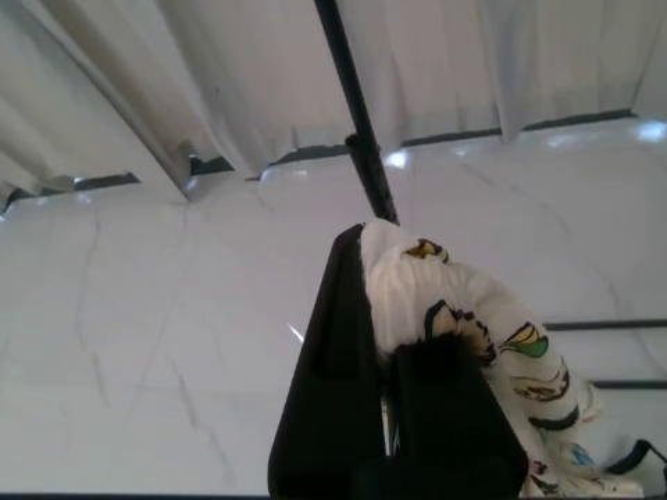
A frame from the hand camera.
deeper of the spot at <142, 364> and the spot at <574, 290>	The spot at <142, 364>
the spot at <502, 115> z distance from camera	139 cm
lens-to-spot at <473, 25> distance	124 cm
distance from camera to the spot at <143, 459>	122 cm
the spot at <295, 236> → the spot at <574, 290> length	85 cm
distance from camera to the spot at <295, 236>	153 cm
